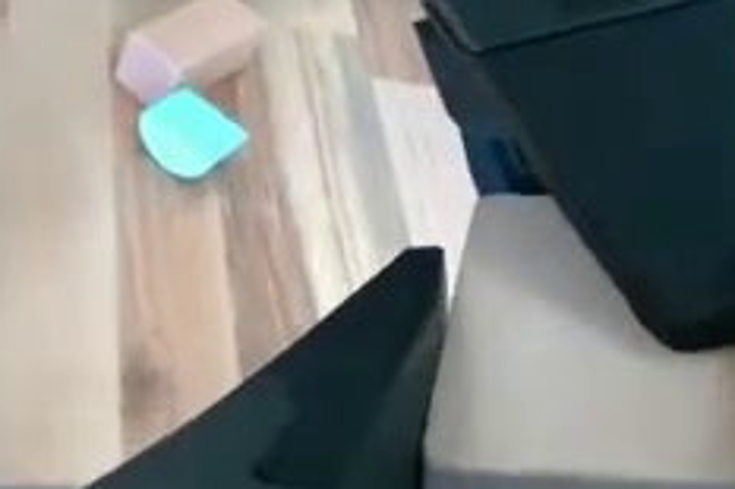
Assuming x increases rightward, does the tan block located at (194, 45) have a larger x-coordinate than the image's centre pixel?
no

Suppose the image is cut down the middle and the two halves trade places. Would the tan block located at (194, 45) then sit in the right-hand half?
yes

